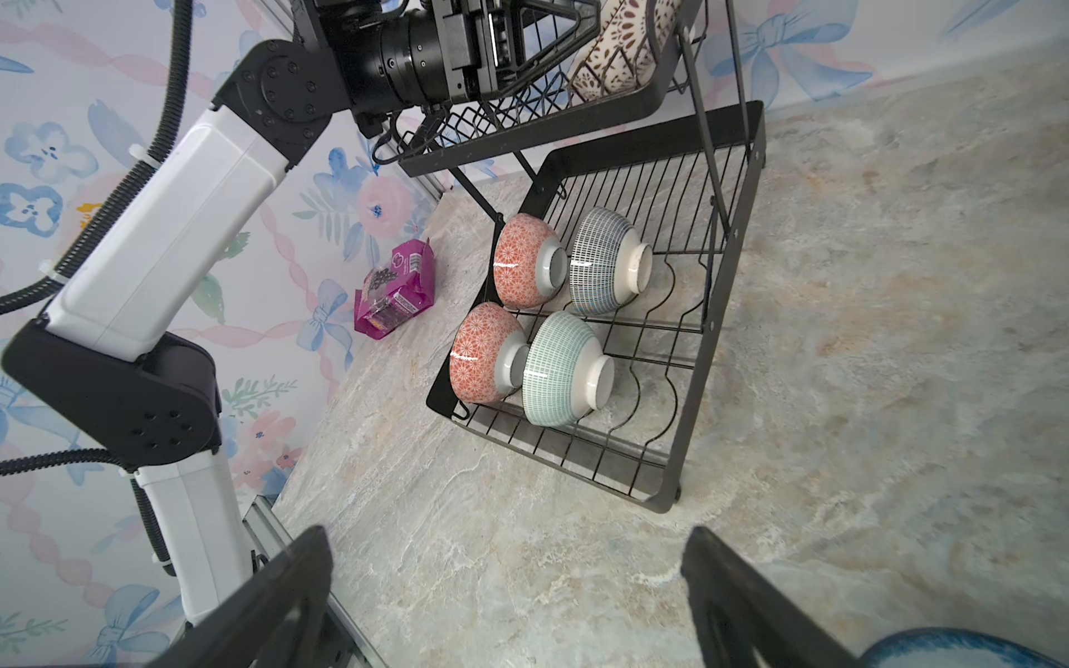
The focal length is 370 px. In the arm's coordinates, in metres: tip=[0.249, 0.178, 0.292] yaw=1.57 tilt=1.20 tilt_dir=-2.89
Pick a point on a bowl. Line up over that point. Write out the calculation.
Bowl: at (569, 372)
Spot straight below the gripper: (713, 617)
Offset right in the image: about -0.055 m
Offset up in the image: about 0.166 m
Image right, in the arm's axes = (cos(yaw), sin(yaw)) = (cos(1.57), sin(1.57)) = (0.001, 1.000)
Image up, in the arm's axes = (-sin(yaw), cos(yaw)) = (-1.000, 0.001)
Move = offset right * image right + offset up * image up = -0.055 * (0.001, 1.000) + 0.166 * (-1.000, 0.001) = (-0.166, -0.055) m
Goal = tip + move = (0.249, 0.178) + (-0.166, -0.055) = (0.083, 0.123) m
Distance to move = sqrt((-0.166)^2 + (-0.055)^2) = 0.175 m
Already lined up (within 0.02 m)? 0.175 >= 0.02, so no
